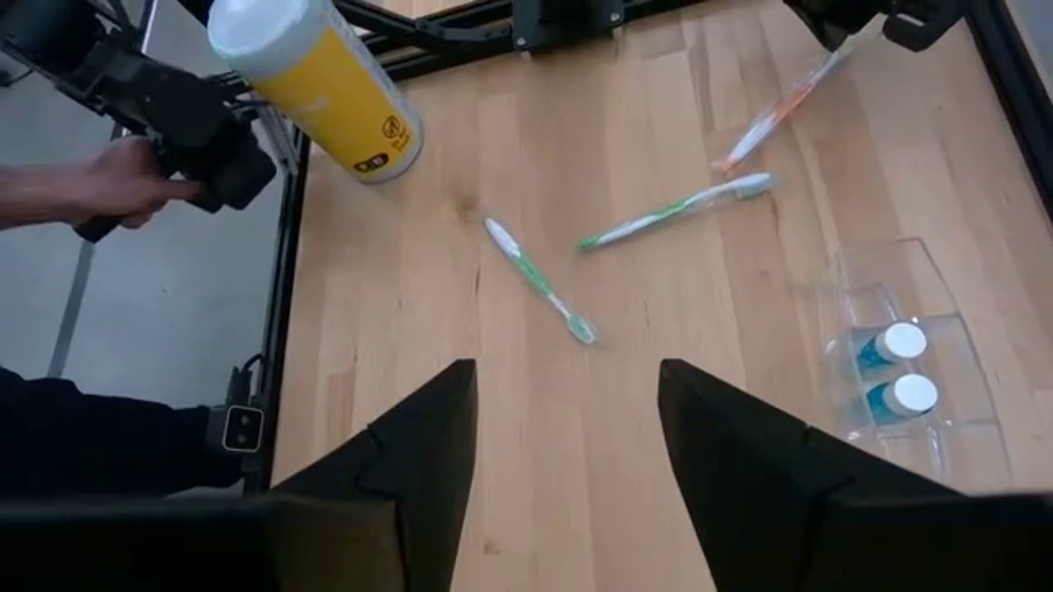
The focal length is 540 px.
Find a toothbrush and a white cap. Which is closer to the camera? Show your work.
Toothbrush: pixel (579, 326), depth: about 49.2 cm
White cap: pixel (912, 393), depth: about 32.5 cm
Comparison: 32.5 < 49.2
Closer: white cap
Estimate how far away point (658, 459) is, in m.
0.442
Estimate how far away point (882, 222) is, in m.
0.450
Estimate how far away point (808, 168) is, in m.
0.484
